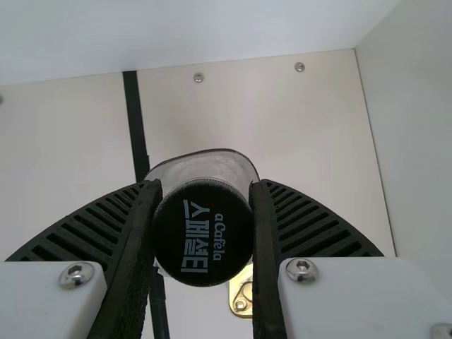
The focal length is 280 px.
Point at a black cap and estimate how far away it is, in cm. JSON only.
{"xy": [203, 220], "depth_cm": 9.8}
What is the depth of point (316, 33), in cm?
34.5
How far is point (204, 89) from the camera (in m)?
0.368
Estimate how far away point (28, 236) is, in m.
0.330
